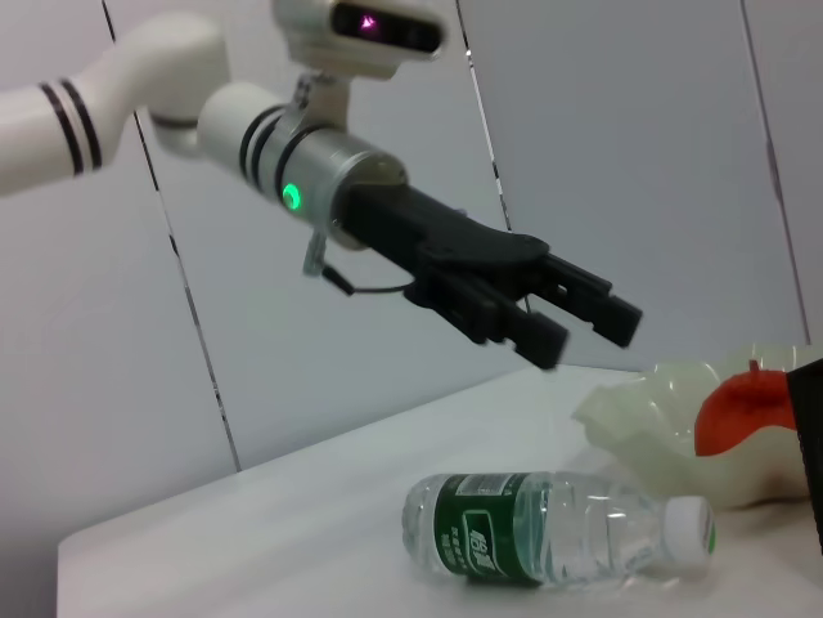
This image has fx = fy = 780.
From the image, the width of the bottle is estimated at 6 cm.
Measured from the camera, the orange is 49 cm away.
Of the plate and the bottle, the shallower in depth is the bottle.
